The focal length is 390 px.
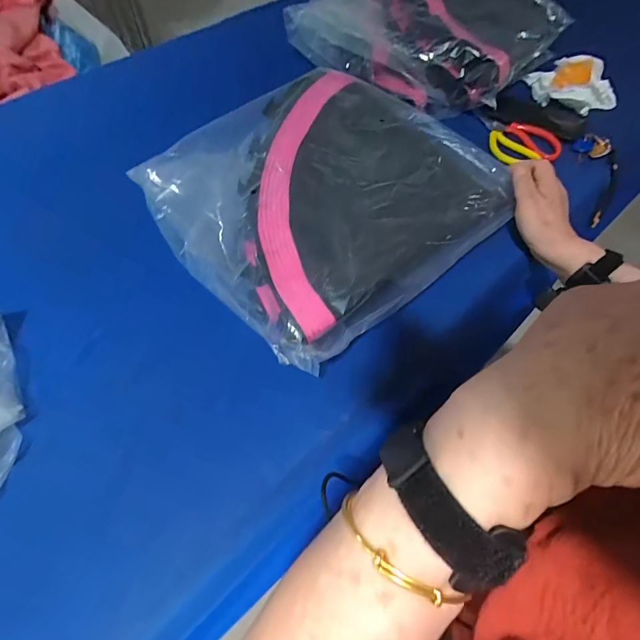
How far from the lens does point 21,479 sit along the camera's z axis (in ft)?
1.276

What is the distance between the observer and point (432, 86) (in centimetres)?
69.1

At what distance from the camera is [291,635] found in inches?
6.52

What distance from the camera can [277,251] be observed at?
0.434 metres

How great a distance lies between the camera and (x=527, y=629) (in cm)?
17.5

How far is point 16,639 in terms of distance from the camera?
1.110 feet

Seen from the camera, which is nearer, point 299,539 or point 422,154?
point 299,539

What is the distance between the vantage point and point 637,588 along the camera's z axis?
0.153 metres

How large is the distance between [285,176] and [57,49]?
1.340 m

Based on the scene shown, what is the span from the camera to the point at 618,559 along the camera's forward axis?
164 mm

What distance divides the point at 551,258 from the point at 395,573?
1.489 ft

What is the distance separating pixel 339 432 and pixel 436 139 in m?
0.420

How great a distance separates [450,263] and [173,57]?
2.461ft

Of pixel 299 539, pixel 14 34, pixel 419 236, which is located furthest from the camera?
pixel 14 34

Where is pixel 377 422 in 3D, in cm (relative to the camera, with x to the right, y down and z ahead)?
(6.3, 11.4, 43.4)

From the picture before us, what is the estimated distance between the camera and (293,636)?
0.165 meters

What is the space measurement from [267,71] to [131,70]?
0.294 m

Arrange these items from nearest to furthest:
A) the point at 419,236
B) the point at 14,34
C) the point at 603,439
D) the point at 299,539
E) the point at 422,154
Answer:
1. the point at 603,439
2. the point at 299,539
3. the point at 419,236
4. the point at 422,154
5. the point at 14,34

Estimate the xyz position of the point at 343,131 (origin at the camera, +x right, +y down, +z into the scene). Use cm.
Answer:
(3.4, -26.7, 55.4)

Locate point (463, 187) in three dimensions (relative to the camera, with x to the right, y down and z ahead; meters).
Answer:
(0.188, -0.175, 0.513)

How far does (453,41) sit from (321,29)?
0.234 meters

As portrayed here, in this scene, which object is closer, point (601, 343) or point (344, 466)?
point (601, 343)

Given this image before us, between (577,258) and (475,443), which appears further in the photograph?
(577,258)
